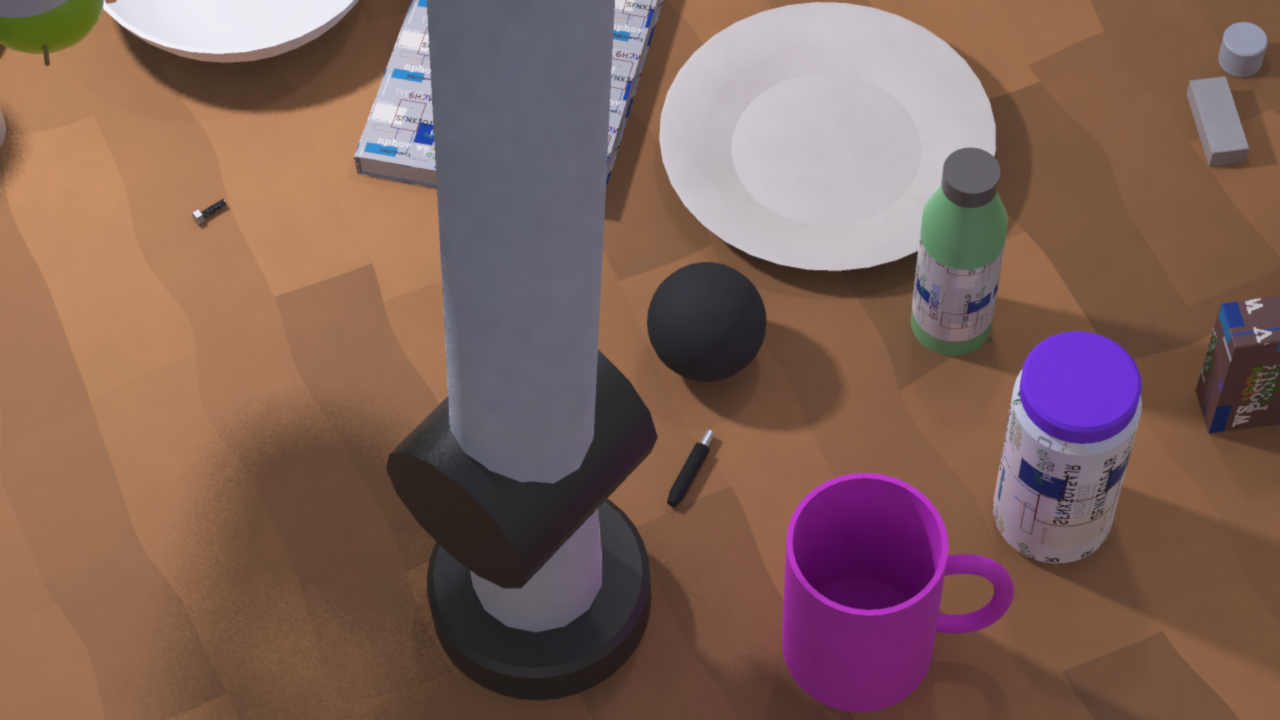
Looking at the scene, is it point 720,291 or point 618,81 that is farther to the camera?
point 618,81

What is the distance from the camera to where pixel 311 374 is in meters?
1.48

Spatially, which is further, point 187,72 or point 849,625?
point 187,72

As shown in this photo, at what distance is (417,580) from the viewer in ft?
4.62

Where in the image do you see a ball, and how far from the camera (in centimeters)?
[706,321], 141.8 centimeters

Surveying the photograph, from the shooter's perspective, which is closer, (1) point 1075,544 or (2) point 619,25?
(1) point 1075,544

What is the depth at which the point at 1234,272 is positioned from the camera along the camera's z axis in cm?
149.9

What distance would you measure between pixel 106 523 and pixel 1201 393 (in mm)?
609

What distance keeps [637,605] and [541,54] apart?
1.632ft

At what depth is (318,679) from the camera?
1.38 m

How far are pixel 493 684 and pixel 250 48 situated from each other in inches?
16.74

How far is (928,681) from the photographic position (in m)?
1.37

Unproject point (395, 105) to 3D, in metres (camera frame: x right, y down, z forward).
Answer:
(-0.146, -0.152, 1.558)

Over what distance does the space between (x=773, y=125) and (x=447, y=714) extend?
0.42 metres

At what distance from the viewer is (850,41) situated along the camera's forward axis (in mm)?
1582

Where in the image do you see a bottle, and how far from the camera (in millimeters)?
(960, 255), 1390 millimeters

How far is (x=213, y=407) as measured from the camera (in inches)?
57.85

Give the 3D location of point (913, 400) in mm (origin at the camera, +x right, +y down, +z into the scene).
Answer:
(153, 23, 1459)

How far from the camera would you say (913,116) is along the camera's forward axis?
1.56 m
